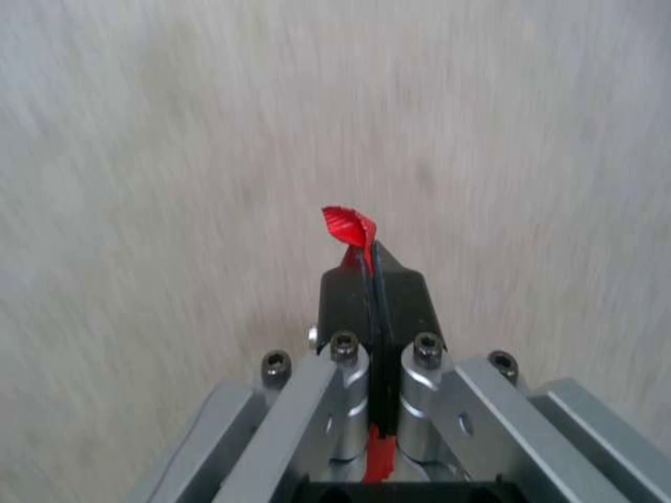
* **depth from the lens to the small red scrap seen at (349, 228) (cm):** 14.1
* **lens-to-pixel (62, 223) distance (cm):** 19.6
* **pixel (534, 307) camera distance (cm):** 21.1
